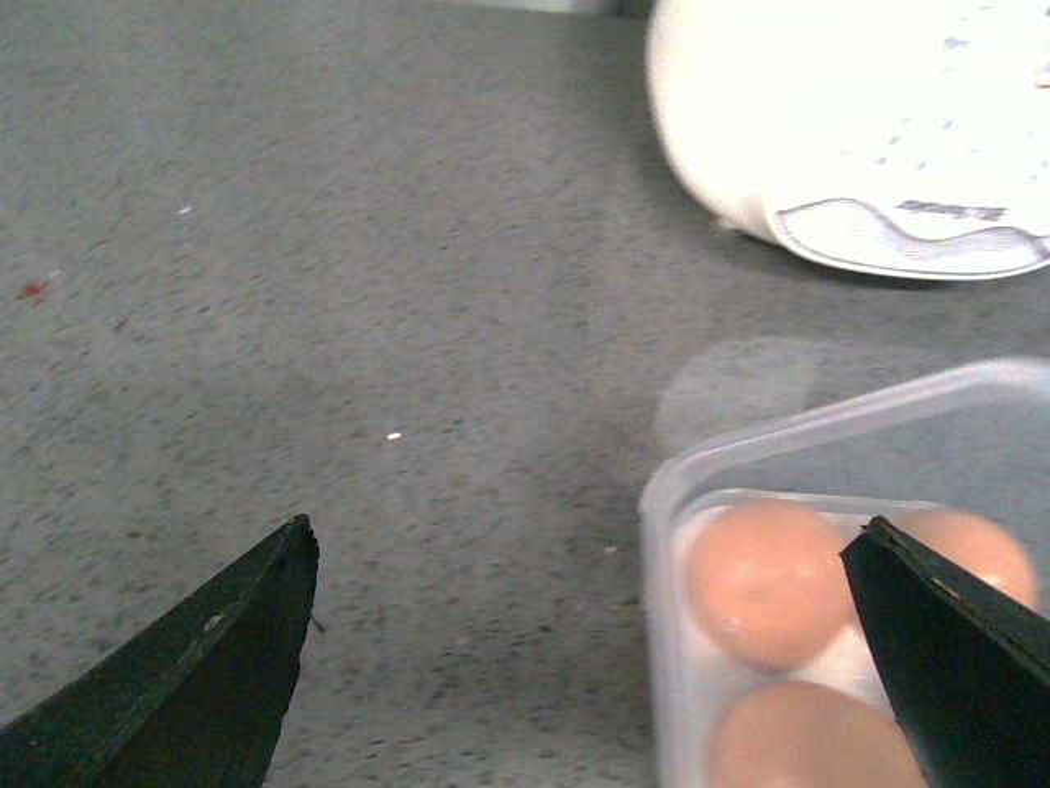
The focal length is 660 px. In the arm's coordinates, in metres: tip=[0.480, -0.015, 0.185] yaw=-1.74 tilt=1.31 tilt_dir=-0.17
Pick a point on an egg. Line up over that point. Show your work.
Egg: pixel (766, 590)
Where the gripper would land: (531, 768)
Error right in the picture ≈ 0.053 m
Error up in the picture ≈ 0.023 m
Picture right, in the arm's axes = (cos(yaw), sin(yaw)) = (cos(-1.74), sin(-1.74)) = (-0.168, -0.986)
Picture up, in the arm's axes = (-sin(yaw), cos(yaw)) = (0.986, -0.168)
Move = error right × picture right + error up × picture up = 0.053 × (-0.168, -0.986) + 0.023 × (0.986, -0.168) = (0.014, -0.056) m
Goal = tip + move = (0.480, -0.015) + (0.014, -0.056) = (0.494, -0.071) m
Length of the move = √(0.014² + (-0.056)²) = 0.058 m
Lined up before moving (within 0.02 m)? 0.058 ≥ 0.02, so no
